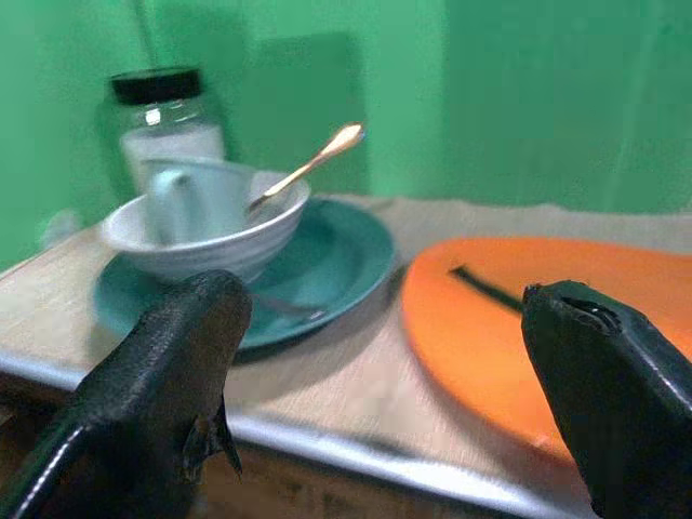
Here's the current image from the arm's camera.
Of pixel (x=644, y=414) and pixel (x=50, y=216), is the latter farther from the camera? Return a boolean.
true

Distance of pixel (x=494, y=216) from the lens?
The camera is 439 millimeters from pixel (x=494, y=216).

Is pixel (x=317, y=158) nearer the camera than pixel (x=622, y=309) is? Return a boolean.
false

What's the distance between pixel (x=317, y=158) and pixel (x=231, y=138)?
My estimate is 203 millimeters.

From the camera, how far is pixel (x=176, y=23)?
Around 482 millimeters.

